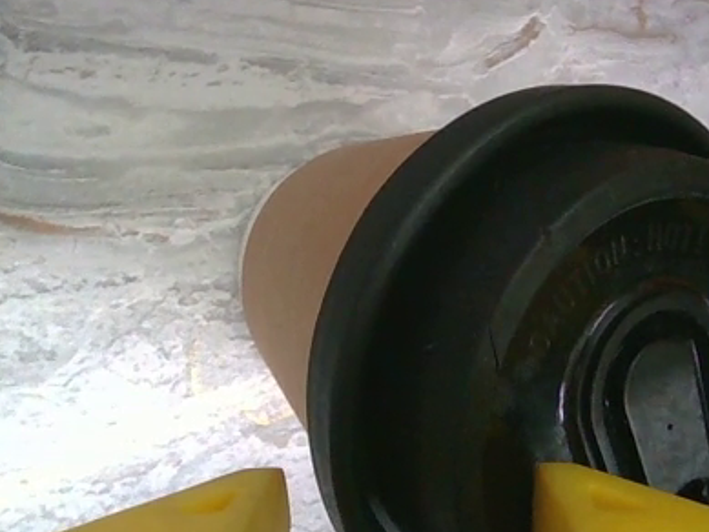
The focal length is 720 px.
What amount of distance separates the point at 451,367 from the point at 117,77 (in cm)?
11.3

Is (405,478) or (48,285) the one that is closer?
(405,478)

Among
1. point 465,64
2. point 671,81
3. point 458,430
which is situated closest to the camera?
point 458,430

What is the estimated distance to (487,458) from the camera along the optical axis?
0.277 ft

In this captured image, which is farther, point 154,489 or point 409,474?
point 154,489

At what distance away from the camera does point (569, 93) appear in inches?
3.77

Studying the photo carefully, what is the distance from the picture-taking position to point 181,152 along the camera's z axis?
16.8cm

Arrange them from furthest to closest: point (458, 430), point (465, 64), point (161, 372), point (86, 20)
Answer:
point (465, 64)
point (161, 372)
point (86, 20)
point (458, 430)

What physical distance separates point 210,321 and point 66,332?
33mm

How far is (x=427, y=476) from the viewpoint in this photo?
85mm

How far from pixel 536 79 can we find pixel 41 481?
16.9 centimetres

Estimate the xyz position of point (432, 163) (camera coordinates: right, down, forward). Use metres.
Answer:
(0.010, -0.013, 0.091)

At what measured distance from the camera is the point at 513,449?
87 millimetres

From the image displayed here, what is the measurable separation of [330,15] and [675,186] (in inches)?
4.48

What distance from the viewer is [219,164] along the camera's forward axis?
173 mm

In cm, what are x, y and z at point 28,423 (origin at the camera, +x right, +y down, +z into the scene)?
(-7.3, 3.5, 16.4)

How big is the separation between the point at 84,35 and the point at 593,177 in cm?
11.8

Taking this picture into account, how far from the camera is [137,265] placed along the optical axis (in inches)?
6.65

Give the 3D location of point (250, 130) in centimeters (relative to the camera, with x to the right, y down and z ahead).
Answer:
(-2.5, -3.3, 17.5)

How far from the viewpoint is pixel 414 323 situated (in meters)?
0.088

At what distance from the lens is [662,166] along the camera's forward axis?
88 millimetres

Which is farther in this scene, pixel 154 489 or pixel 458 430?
pixel 154 489

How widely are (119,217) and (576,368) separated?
11.4cm
